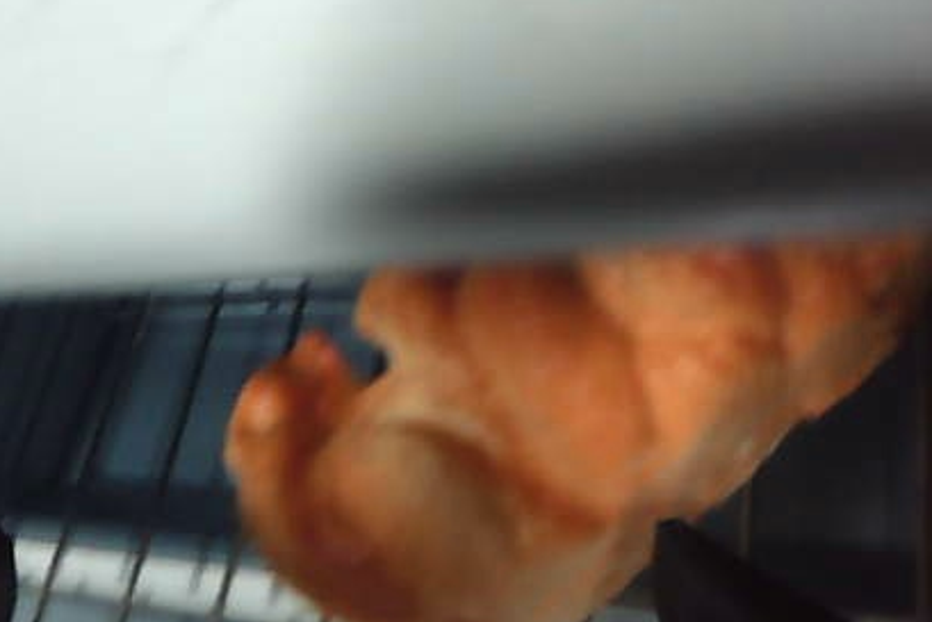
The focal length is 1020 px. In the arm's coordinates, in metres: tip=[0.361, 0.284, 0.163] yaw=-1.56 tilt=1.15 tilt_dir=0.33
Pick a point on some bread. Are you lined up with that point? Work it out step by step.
Bread: at (459, 502)
Where the gripper would land if lowered vertically: (341, 558)
Error right in the image ≈ 0.010 m
Error up in the image ≈ 0.009 m
Image right, in the arm's axes = (cos(yaw), sin(yaw)) = (cos(-1.56), sin(-1.56)) = (0.011, -1.000)
Image up, in the arm's axes = (-sin(yaw), cos(yaw)) = (1.000, 0.011)
Move = error right · image right + error up · image up = 0.010 · (0.011, -1.000) + 0.009 · (1.000, 0.011) = (0.009, -0.010) m
Target = tip + move = (0.361, 0.284) + (0.009, -0.010) = (0.370, 0.274) m
Distance to move = √(0.009² + (-0.010)²) = 0.013 m
Lined up (within 0.02 m)? 0.013 < 0.02, so yes
